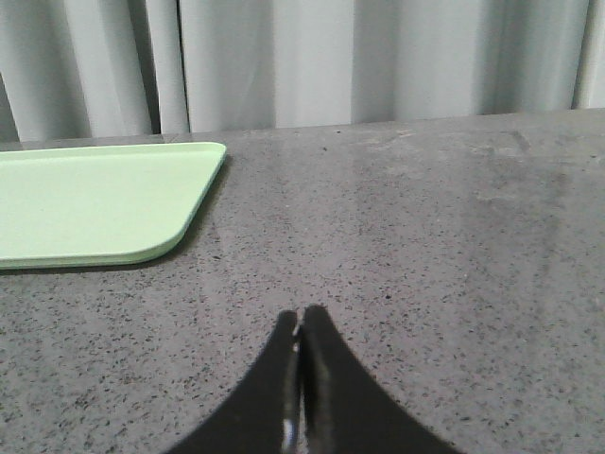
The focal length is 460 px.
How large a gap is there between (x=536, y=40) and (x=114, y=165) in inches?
21.80

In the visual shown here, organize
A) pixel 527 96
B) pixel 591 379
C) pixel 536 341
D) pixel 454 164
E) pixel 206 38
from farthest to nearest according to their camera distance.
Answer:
1. pixel 527 96
2. pixel 206 38
3. pixel 454 164
4. pixel 536 341
5. pixel 591 379

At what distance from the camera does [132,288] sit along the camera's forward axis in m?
0.30

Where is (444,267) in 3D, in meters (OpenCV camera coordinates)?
(0.094, 0.033, 0.301)

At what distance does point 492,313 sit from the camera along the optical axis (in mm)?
257

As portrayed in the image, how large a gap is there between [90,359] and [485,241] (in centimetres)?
26.0

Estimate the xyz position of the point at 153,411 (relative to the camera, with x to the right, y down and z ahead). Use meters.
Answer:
(-0.065, 0.087, 0.210)

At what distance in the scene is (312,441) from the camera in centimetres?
8.9

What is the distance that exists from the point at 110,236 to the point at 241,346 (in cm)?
17.5

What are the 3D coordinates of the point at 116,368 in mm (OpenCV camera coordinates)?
(-92, 77, 236)

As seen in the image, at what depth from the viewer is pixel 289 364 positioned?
85mm

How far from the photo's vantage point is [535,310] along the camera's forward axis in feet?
0.84

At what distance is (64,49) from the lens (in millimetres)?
634

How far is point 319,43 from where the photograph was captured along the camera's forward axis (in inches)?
24.19

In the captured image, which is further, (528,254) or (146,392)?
(528,254)

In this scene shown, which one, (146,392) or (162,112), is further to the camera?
(162,112)

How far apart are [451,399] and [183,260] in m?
0.20

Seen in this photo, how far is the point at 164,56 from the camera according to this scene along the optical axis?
2.038 feet

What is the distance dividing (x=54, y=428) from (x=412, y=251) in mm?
230

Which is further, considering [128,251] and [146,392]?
[128,251]

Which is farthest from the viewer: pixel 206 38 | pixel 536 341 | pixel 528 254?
pixel 206 38

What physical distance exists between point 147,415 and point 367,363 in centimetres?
10.3

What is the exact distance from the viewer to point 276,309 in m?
0.27
